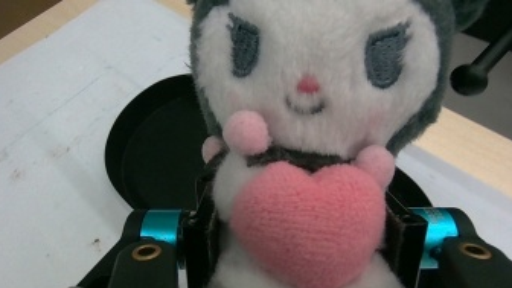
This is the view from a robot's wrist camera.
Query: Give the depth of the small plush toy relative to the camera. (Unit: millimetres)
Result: 65 mm
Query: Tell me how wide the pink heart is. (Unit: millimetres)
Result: 29 mm
